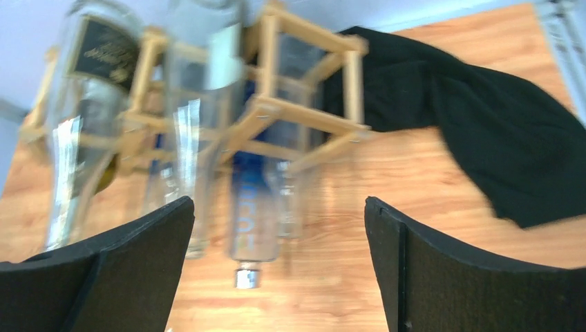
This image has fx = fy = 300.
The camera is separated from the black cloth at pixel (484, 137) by 41.7 centimeters.
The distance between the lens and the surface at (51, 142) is 32.8 centimeters.
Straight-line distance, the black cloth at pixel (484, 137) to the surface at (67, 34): 54.9 centimeters.
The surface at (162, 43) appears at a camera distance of 34.6 centimeters.
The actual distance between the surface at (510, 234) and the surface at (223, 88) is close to 40.2 centimeters.
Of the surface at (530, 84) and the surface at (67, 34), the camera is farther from the surface at (530, 84).
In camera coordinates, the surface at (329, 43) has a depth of 33.2 centimeters.
